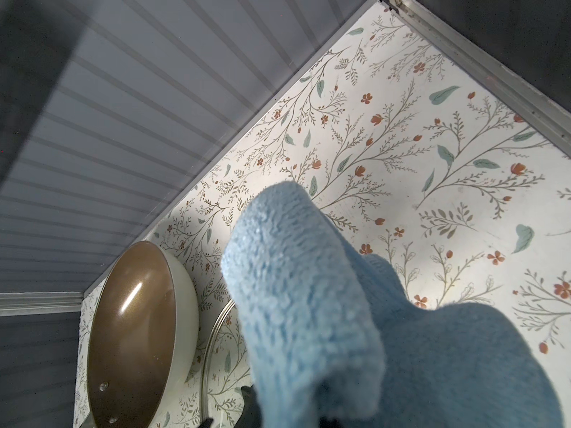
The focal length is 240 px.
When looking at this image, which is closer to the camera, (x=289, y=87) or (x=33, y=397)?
(x=289, y=87)

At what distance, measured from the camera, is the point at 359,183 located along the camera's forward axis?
336 millimetres

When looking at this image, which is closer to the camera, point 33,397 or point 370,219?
point 370,219

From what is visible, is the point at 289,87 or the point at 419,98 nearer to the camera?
the point at 419,98

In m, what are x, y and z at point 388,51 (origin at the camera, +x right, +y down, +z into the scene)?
(0.154, -0.227, 0.351)

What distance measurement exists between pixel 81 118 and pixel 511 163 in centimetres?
62.0

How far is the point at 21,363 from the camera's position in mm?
707

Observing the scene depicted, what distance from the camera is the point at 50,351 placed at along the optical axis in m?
0.763

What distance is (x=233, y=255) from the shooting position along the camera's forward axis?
0.065m

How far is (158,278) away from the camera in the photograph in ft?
1.735

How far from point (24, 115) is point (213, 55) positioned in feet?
1.020

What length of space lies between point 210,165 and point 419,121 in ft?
1.432

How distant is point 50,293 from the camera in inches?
31.79

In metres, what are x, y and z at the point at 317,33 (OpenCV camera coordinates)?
(0.059, -0.309, 0.434)

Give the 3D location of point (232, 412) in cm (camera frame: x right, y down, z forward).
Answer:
(-8.1, 28.6, 37.7)

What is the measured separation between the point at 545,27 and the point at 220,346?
56.3 centimetres

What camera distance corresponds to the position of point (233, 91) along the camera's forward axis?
1.550 feet

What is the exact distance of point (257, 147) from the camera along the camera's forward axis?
1.569 feet

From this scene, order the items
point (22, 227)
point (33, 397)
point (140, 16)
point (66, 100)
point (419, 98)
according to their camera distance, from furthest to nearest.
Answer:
1. point (33, 397)
2. point (22, 227)
3. point (66, 100)
4. point (140, 16)
5. point (419, 98)

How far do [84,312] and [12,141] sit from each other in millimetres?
579

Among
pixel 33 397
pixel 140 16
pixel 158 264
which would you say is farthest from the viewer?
pixel 33 397

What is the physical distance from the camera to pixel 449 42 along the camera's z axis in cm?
33.8

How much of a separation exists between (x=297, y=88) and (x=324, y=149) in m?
0.146
